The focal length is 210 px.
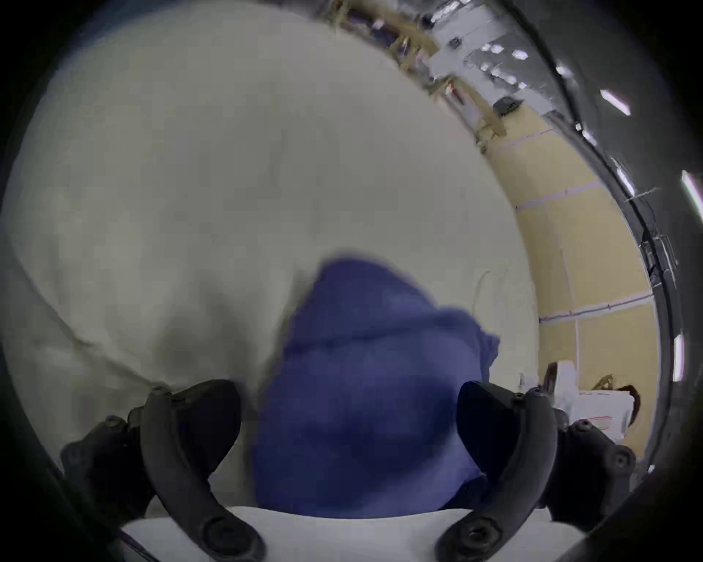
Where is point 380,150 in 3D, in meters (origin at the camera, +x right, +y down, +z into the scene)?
(0.034, -0.150, 0.206)

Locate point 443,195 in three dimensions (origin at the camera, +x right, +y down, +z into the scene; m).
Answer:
(0.135, -0.127, 0.272)

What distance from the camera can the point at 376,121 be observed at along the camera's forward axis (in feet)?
0.73

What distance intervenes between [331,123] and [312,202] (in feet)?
0.36

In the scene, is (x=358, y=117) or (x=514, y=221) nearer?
(x=358, y=117)

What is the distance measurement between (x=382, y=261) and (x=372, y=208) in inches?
1.86

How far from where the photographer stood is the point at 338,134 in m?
0.17

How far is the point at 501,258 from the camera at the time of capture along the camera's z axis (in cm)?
41.8

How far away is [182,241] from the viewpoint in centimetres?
8.5

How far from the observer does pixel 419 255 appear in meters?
0.20

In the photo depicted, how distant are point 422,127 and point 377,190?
0.932 feet

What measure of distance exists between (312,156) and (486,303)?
1.037 feet

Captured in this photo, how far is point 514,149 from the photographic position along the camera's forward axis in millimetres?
1510

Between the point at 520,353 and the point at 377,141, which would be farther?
the point at 520,353

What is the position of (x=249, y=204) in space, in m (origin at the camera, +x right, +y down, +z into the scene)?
(-0.062, -0.048, 0.112)

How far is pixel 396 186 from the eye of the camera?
0.664 ft

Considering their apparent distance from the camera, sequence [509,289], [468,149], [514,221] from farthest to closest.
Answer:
[514,221] → [468,149] → [509,289]

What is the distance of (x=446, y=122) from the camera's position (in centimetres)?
50.6

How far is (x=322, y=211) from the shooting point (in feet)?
0.46

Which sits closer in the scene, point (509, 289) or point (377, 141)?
point (377, 141)

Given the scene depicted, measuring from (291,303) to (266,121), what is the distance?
14.9 centimetres

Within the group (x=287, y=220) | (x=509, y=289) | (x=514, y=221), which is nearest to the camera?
(x=287, y=220)

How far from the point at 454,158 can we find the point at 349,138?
13.51 inches
